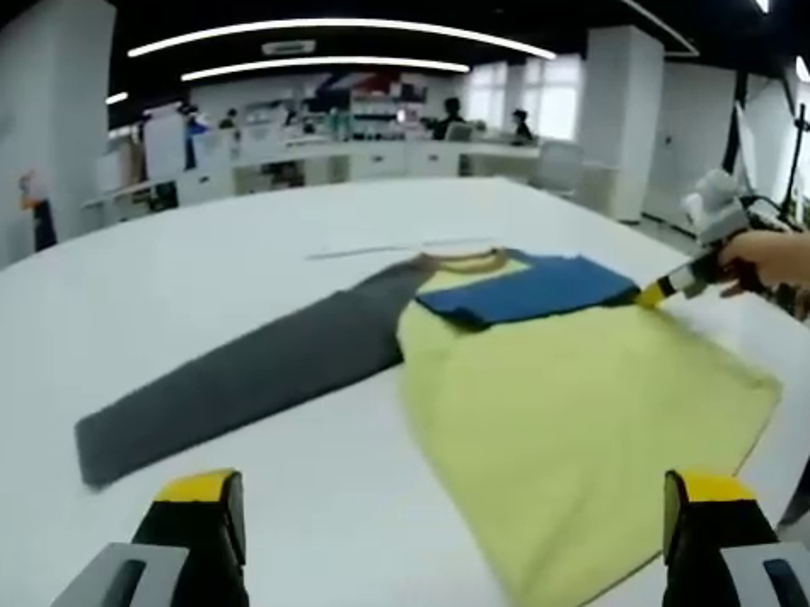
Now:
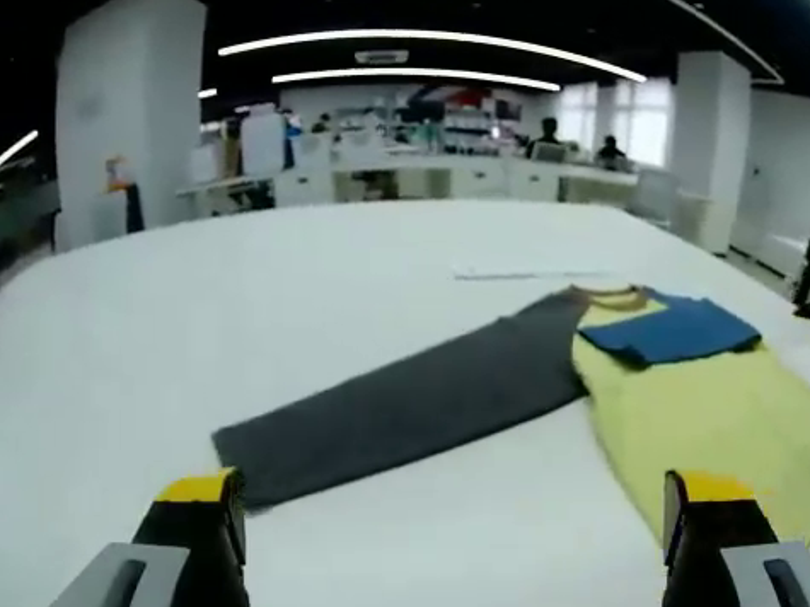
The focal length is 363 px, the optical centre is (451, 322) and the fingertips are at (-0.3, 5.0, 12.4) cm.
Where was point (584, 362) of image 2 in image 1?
[408, 327]
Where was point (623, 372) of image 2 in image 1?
[455, 335]
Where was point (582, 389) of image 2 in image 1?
[399, 355]
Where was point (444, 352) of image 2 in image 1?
[271, 329]
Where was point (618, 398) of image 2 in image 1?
[442, 361]
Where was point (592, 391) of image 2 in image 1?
[406, 356]
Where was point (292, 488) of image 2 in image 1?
[124, 466]
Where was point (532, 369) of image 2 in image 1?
[355, 338]
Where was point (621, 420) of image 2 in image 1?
[437, 385]
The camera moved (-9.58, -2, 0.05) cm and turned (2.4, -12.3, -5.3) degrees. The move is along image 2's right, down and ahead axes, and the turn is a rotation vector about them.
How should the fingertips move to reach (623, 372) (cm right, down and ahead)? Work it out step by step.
In image 1: (455, 335)
Lens distortion: too large to triangulate
Depth ~ 32.5 cm
Right of the camera ~ 16.9 cm
Down from the camera ~ 4.9 cm
Offset = (right, down, depth) - fingertips = (16.9, 4.9, 32.5) - (-0.3, 5.0, 12.4) = (17.2, -0.1, 20.1) cm
Between the fingers? no
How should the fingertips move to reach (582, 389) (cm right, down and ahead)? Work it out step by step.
In image 1: (399, 355)
Lens distortion: too large to triangulate
Depth ~ 30.5 cm
Right of the camera ~ 11.7 cm
Down from the camera ~ 6.0 cm
Offset = (right, down, depth) - fingertips = (11.7, 6.0, 30.5) - (-0.3, 5.0, 12.4) = (12.0, 1.0, 18.1) cm
Between the fingers? no
